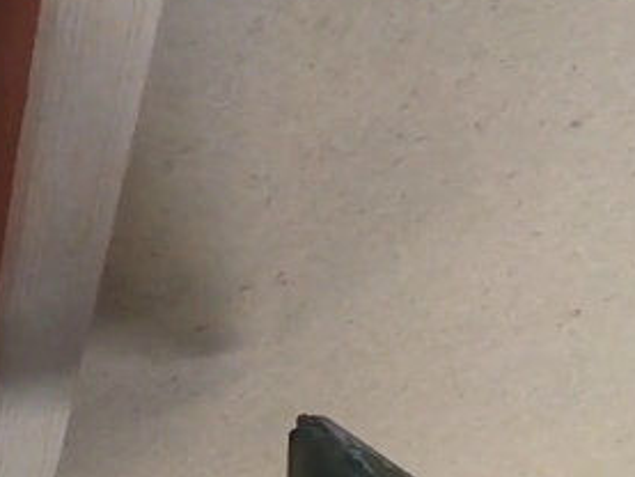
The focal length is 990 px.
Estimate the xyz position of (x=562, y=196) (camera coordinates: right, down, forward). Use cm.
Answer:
(4.3, -0.8, 19.4)

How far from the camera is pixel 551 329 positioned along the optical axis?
223mm

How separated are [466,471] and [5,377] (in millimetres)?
141

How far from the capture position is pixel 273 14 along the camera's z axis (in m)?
0.135

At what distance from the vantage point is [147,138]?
13.7 centimetres

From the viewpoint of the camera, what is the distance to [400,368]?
0.204 meters

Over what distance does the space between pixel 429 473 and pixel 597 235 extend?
0.068 metres

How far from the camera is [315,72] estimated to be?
5.72 inches

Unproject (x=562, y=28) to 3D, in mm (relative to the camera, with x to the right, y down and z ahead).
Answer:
(37, -33, 167)

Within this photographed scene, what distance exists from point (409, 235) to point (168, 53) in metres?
0.064

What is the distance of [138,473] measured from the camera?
182 mm

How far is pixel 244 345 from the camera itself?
17.5 centimetres

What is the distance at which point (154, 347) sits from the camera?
0.537ft

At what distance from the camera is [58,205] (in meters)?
0.123

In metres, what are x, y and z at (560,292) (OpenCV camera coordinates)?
(0.047, 0.011, 0.215)

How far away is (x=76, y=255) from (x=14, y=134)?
0.072 feet

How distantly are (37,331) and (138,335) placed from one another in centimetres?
2.7
